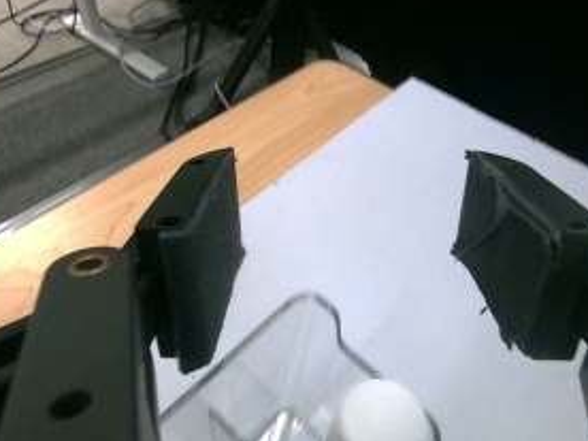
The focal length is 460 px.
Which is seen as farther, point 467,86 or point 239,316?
point 467,86

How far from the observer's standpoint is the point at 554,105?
0.960m

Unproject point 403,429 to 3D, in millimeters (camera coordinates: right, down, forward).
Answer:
(32, 60, 129)

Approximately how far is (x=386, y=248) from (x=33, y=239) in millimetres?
223

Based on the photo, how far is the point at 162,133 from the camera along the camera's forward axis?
1375 millimetres

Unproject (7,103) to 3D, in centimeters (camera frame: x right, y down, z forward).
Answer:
(-83.8, -34.3, 139.5)

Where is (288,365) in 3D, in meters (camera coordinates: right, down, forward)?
(-0.002, 0.058, 0.184)

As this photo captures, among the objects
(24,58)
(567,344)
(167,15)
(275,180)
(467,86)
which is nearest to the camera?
(567,344)

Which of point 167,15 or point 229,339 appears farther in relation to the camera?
point 167,15

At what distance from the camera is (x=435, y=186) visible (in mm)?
337

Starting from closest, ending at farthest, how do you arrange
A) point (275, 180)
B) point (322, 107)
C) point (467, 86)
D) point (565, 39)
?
1. point (275, 180)
2. point (322, 107)
3. point (565, 39)
4. point (467, 86)

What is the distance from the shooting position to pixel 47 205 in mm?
1143

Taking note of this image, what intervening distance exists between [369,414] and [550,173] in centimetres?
30.7

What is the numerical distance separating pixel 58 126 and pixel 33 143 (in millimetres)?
93

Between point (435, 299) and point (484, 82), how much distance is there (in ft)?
3.069

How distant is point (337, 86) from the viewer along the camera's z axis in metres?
0.444

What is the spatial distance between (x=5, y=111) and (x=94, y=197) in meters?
1.282

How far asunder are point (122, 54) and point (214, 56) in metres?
0.306

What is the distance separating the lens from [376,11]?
46.23 inches

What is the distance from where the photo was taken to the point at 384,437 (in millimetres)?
126

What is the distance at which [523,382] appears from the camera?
0.238 metres

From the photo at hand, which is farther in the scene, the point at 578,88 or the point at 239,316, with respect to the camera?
the point at 578,88

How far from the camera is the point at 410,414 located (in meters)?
0.134
